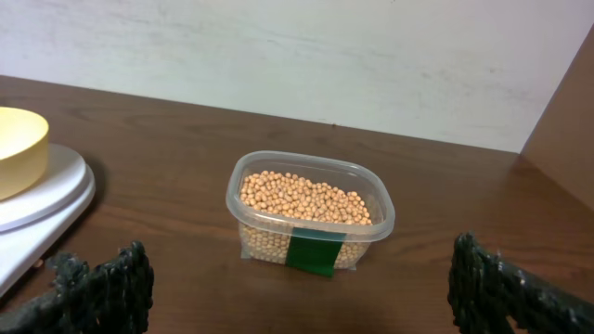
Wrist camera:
Is there more horizontal room between the white kitchen scale located at (40, 211) and the left edge of the photo than between it and the right edge? Answer: no
Suppose the image is mirrored across its horizontal midline. Is the pale yellow bowl located at (23, 125) then right or left of centre? Answer: left
